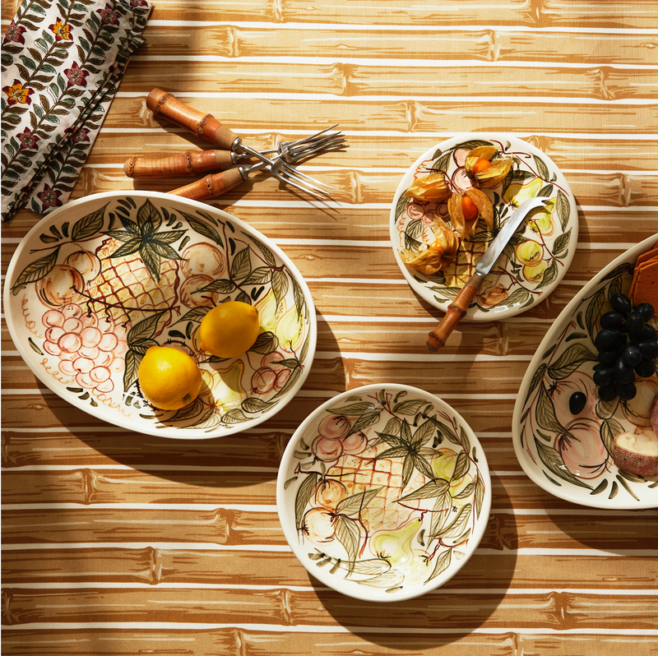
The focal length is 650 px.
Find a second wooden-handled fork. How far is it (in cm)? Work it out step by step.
Location: (227, 144)
Opposite edges: (146, 99), (326, 198)
Size in the image = sqrt((326 - 146)^2 + (198 - 99)^2) = 205 px
Physical size: about 22.2 cm
Distance = focal length * physical size / size in the image = 650 * 22.2 / 205 = 70.4 cm
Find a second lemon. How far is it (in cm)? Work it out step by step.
Location: (229, 329)
Opposite edges: (201, 348), (257, 310)
Size in the image = sqrt((257 - 201)^2 + (348 - 310)^2) = 68 px
Physical size: about 6.9 cm
Distance = focal length * physical size / size in the image = 650 * 6.9 / 68 = 66.0 cm
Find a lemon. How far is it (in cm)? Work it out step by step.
Location: (169, 377)
Opposite edges: (146, 351), (189, 403)
Size in the image = sqrt((189 - 146)^2 + (403 - 351)^2) = 67 px
Physical size: about 6.9 cm
Distance = focal length * physical size / size in the image = 650 * 6.9 / 67 = 66.9 cm
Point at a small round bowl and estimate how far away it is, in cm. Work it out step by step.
Location: (383, 492)
Opposite edges: (359, 598), (408, 387)
Size in the image = sqrt((408 - 359)^2 + (598 - 387)^2) = 217 px
Physical size: about 23.6 cm
Distance = focal length * physical size / size in the image = 650 * 23.6 / 217 = 70.7 cm
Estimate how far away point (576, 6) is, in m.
0.736
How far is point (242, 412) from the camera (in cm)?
71.2
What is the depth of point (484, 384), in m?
0.730
